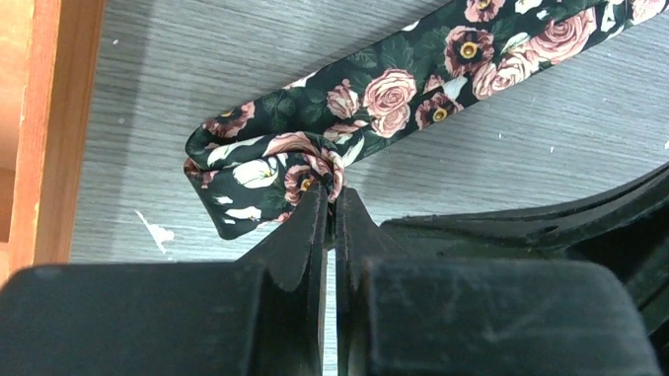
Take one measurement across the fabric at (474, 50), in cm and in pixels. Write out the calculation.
Real size ~ 4.6 cm
Edges: (450, 2), (496, 92)
Apparent size = sqrt((496 - 450)**2 + (92 - 2)**2) = 101 px
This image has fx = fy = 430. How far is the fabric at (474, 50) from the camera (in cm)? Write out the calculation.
Depth = focal length * real size / apparent size = 430 * 4.6 / 101 = 19.6 cm
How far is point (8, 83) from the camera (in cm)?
14.8
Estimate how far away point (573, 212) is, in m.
0.13
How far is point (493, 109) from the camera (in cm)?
20.5
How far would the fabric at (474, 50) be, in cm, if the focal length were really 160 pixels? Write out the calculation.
Depth = focal length * real size / apparent size = 160 * 4.6 / 101 = 7.3 cm
